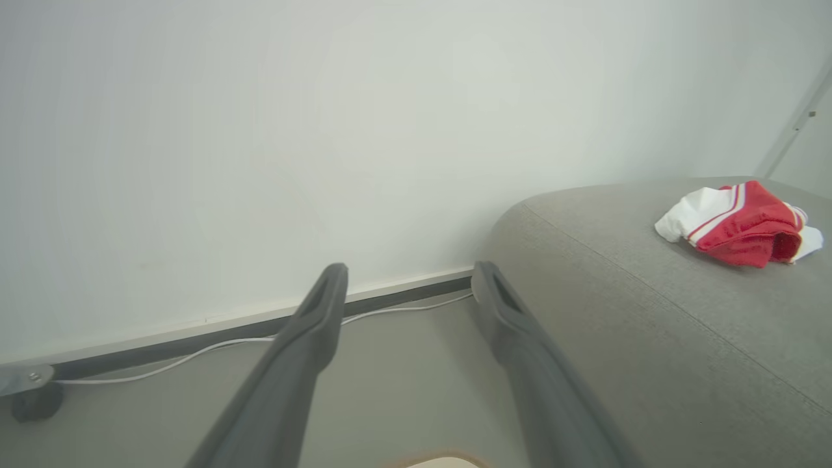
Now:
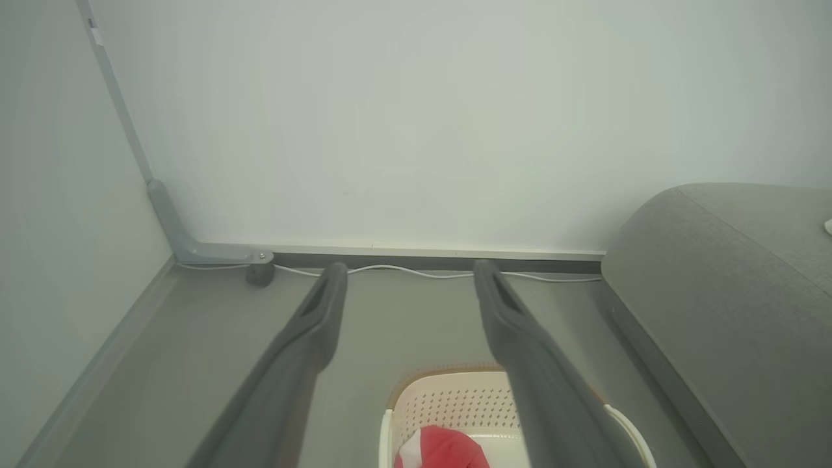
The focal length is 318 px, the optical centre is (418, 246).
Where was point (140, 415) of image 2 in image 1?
out of view
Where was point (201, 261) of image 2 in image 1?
out of view
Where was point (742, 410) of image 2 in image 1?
[623, 428]
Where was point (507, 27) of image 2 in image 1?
[313, 43]
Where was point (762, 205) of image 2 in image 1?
[599, 212]
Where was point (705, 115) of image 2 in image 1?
[536, 126]
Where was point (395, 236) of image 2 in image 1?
[234, 302]
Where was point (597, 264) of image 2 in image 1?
[467, 279]
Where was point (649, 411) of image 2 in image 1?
hidden
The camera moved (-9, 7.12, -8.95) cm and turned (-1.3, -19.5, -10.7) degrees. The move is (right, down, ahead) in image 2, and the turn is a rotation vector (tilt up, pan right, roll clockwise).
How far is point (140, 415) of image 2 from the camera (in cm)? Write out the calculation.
Match in image 1: out of view, so can't triangulate
Estimated depth ≈ 48.9 cm
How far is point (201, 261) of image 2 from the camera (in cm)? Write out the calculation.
Match in image 1: out of view, so can't triangulate
Estimated depth ≈ 70.1 cm
